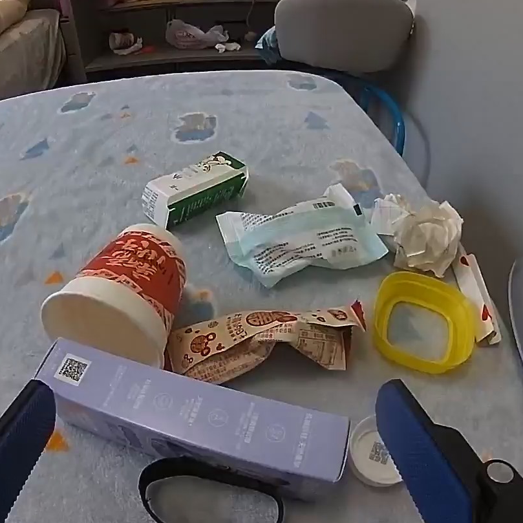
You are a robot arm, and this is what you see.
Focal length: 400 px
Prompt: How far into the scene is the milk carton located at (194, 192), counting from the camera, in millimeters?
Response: 304

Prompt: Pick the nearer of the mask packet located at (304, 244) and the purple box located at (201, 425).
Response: purple box

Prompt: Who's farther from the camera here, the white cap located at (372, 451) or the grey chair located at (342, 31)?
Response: grey chair

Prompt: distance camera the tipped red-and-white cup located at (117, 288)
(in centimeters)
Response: 19.0

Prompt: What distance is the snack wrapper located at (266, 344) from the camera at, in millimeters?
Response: 213

